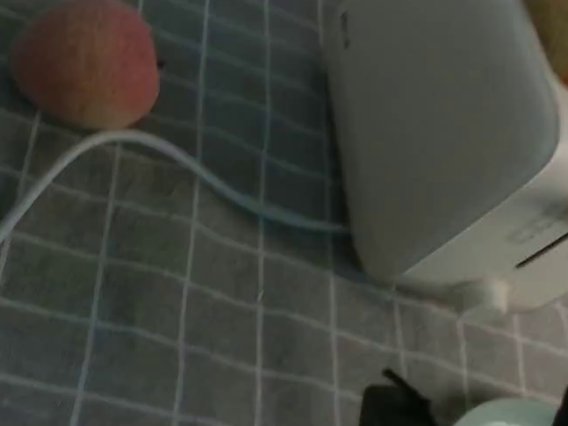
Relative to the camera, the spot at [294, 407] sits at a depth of 42.6 centimeters.
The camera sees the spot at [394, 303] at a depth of 51.6 centimeters.
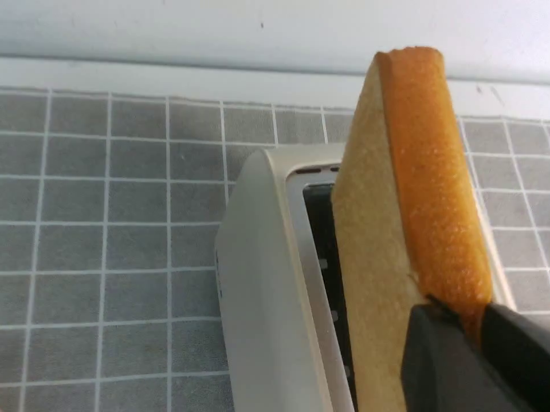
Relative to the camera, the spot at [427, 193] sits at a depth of 13.2 centimeters.
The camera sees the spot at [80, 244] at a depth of 40.3 centimeters.
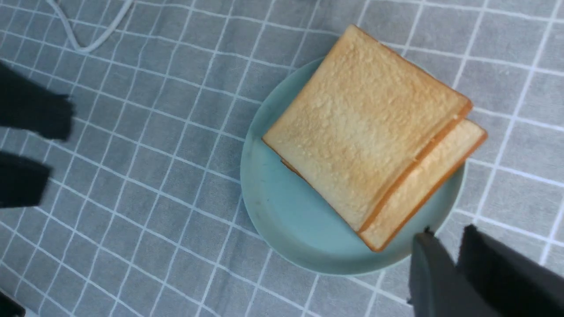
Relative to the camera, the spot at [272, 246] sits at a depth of 33.4 centimeters.
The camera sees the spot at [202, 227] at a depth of 38.7 centimeters.
